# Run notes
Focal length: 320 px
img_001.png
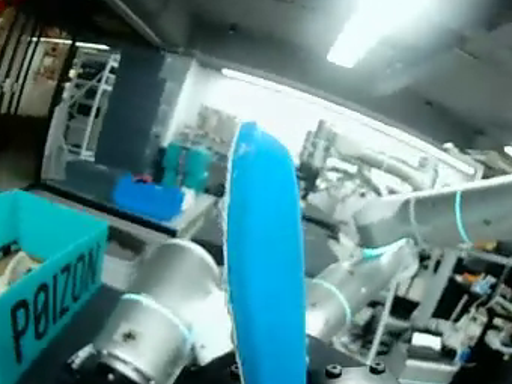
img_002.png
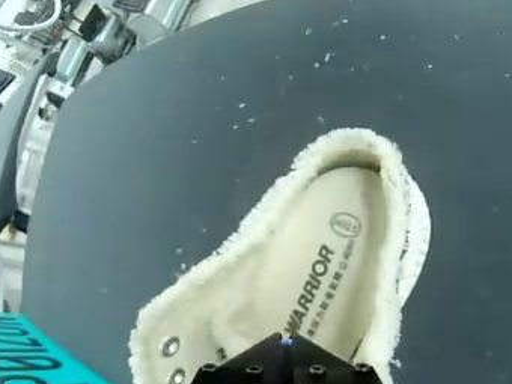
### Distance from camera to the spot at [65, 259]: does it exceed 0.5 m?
No

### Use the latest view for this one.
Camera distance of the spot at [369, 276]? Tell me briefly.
Approximately 0.14 m.

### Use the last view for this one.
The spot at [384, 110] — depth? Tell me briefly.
About 0.19 m.

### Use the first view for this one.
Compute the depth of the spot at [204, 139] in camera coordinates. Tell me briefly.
Maybe 5.51 m.

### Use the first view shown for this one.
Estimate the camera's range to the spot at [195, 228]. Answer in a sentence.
It's 1.62 m away.

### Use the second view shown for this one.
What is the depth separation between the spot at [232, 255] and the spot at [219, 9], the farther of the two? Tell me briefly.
Just about 1.51 m.

